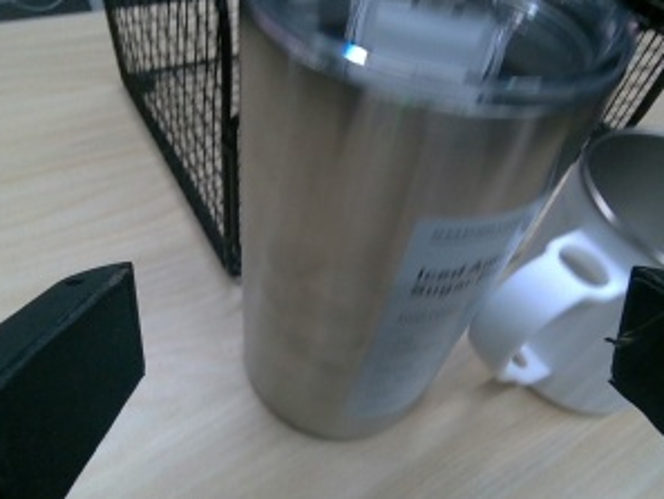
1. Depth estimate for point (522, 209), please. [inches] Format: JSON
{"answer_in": 4.6}
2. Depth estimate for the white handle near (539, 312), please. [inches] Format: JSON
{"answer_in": 6.1}
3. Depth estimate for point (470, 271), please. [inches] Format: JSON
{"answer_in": 5.0}
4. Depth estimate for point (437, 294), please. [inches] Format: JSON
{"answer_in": 5.2}
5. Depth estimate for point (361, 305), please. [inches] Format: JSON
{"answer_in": 5.3}
